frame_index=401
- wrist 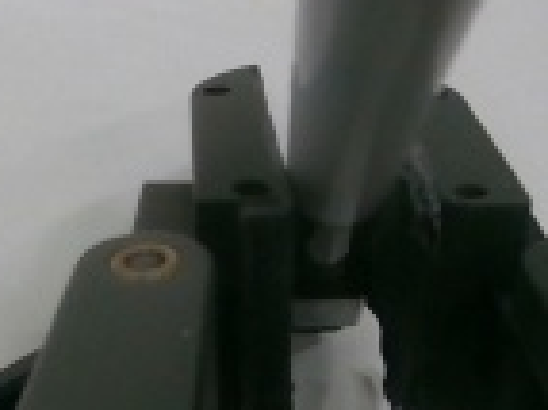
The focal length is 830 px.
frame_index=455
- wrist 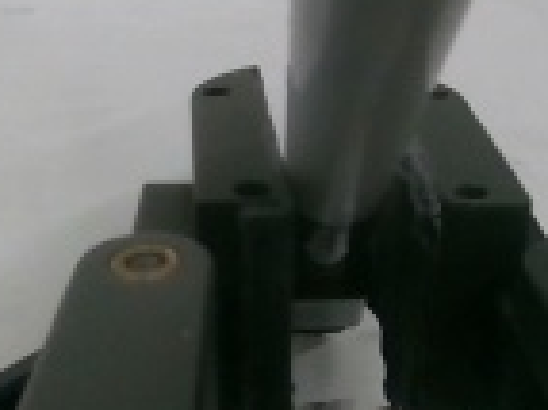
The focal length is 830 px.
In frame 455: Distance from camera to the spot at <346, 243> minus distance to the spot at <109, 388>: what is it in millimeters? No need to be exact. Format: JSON {"estimate_mm": 37}
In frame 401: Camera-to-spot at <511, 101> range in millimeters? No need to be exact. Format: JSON {"estimate_mm": 158}
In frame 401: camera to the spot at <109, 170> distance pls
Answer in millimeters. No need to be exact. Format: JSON {"estimate_mm": 115}
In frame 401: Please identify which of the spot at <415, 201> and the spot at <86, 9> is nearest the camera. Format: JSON {"estimate": "spot at <415, 201>"}
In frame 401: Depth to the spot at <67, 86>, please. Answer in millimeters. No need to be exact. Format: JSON {"estimate_mm": 117}
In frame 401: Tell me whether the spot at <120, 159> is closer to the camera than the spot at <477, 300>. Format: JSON {"estimate": false}
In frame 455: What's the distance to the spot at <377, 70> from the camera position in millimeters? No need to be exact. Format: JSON {"estimate_mm": 66}
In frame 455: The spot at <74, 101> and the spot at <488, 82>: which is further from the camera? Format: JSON {"estimate": "spot at <488, 82>"}
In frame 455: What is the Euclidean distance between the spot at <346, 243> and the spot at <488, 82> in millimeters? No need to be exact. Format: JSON {"estimate_mm": 69}
